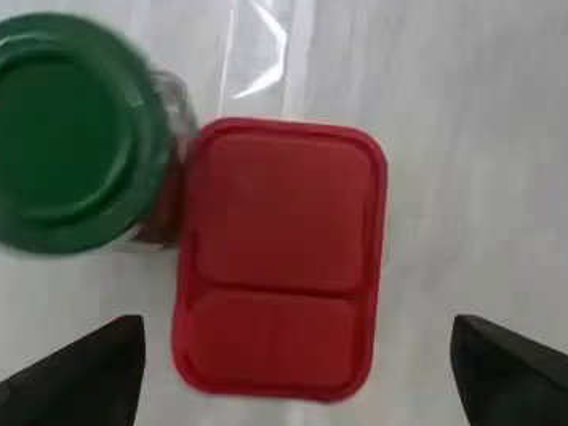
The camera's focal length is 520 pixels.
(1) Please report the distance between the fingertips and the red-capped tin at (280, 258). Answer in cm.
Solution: 2.0 centimeters.
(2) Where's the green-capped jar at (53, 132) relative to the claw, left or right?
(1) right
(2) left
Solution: 2
